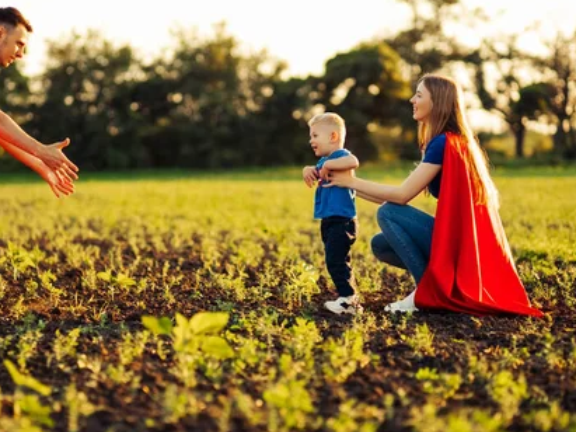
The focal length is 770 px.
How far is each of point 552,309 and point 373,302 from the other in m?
1.34

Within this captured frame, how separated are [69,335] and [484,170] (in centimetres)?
309

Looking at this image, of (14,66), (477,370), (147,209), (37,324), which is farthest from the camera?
(14,66)

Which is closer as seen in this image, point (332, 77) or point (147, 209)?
point (147, 209)

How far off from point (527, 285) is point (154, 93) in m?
42.0

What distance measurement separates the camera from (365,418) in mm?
3426

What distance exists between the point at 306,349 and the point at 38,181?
2973cm

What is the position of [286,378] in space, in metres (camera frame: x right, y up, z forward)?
(-0.01, -0.81, 3.86)

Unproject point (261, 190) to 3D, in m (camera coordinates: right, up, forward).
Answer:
(-0.79, 0.77, 22.57)

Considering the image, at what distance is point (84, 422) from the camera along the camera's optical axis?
3300mm

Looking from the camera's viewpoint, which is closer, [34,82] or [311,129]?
[311,129]

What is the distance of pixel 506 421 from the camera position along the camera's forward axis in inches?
134

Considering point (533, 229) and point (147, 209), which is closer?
point (533, 229)

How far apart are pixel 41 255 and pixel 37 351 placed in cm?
393

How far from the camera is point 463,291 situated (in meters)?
5.48

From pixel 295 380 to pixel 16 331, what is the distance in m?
2.18

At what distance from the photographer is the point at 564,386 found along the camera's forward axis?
3.92m

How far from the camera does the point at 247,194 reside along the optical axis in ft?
67.3

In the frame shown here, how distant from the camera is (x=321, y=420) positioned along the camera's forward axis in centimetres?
327

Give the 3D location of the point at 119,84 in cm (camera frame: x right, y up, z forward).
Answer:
(-1021, 796, 4592)

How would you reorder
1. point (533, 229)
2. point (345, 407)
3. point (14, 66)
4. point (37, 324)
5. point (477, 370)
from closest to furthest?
point (345, 407) < point (477, 370) < point (37, 324) < point (533, 229) < point (14, 66)

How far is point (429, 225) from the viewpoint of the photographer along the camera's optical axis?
18.9ft

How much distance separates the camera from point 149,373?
396 centimetres
